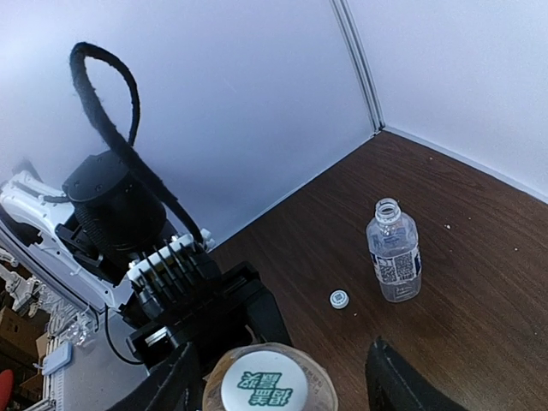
Question: The bottle near (392, 235) is on the left or the right of the end effector?
Answer: right

Question: left/right distance from the fingertips to the white cap near (265, 378)
Answer: left by 0.2 in

